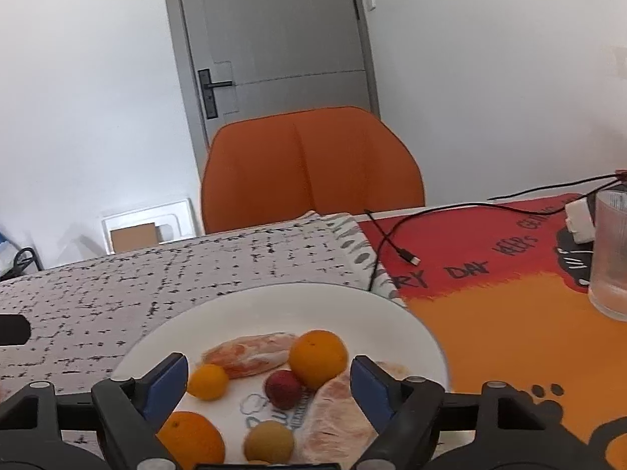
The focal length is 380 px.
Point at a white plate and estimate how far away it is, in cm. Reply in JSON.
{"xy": [371, 326], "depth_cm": 24.7}
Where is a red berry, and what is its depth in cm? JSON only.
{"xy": [282, 387], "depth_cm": 21.5}
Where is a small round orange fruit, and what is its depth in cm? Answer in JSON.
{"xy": [319, 355], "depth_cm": 21.9}
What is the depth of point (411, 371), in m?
0.202
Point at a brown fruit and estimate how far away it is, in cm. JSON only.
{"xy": [271, 443], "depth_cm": 17.4}
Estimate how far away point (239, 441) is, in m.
0.203
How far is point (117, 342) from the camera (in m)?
0.329
